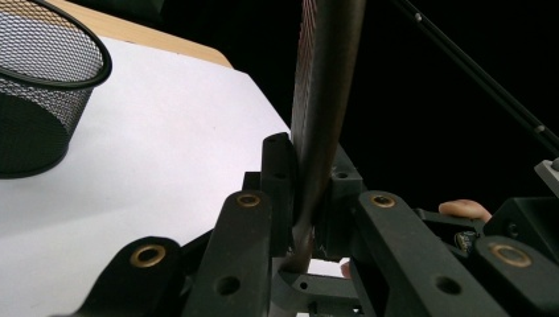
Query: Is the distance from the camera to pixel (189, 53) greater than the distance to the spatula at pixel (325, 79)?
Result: Yes
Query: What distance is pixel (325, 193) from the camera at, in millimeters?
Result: 86 mm
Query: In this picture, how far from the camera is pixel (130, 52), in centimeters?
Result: 39.6 cm
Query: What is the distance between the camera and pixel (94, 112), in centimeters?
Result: 29.2 cm
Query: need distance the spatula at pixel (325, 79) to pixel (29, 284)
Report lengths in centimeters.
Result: 22.3 cm
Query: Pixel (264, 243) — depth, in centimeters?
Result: 6.0 cm
